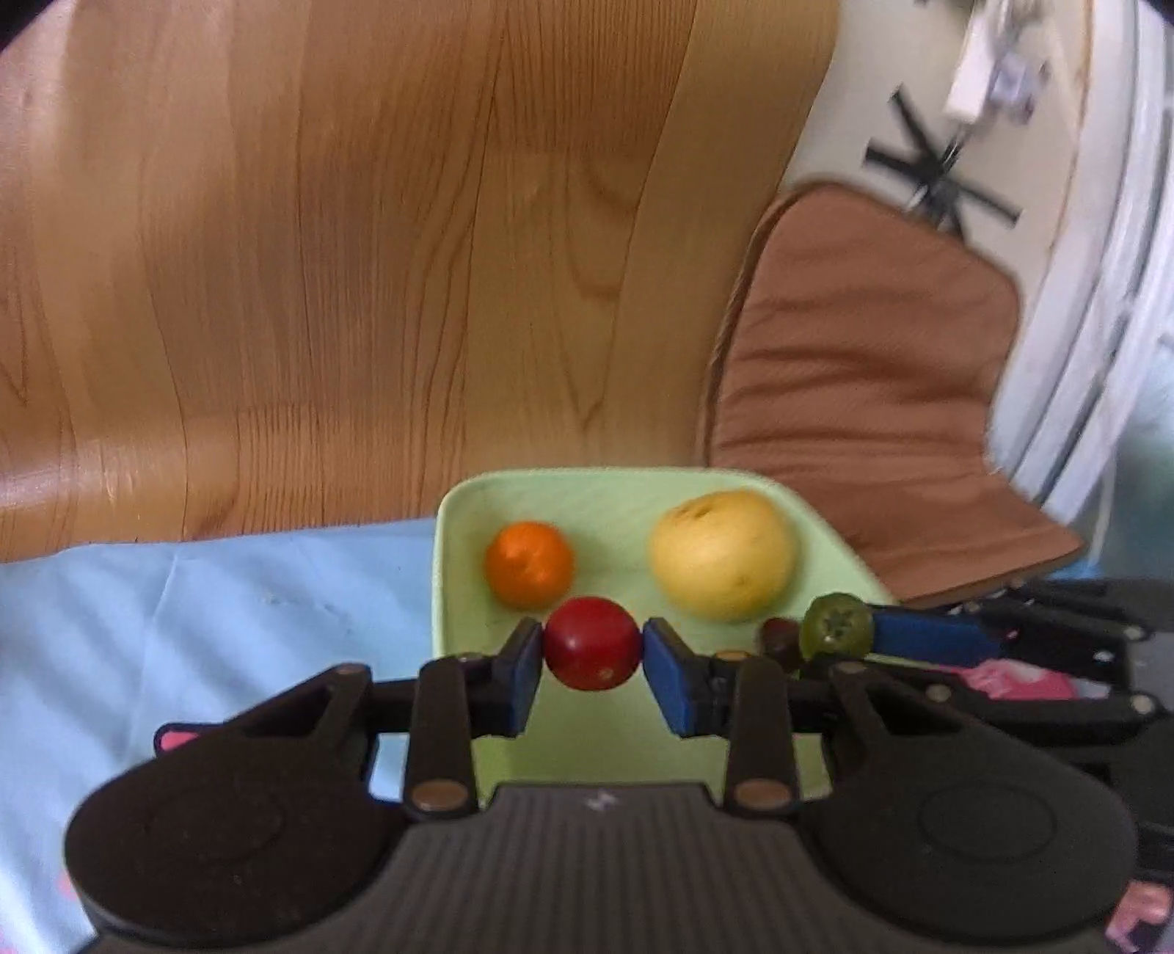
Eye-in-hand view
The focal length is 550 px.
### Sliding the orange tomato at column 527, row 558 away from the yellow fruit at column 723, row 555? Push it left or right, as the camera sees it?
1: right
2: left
2: left

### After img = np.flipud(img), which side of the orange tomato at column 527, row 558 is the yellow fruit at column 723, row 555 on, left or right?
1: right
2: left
1: right

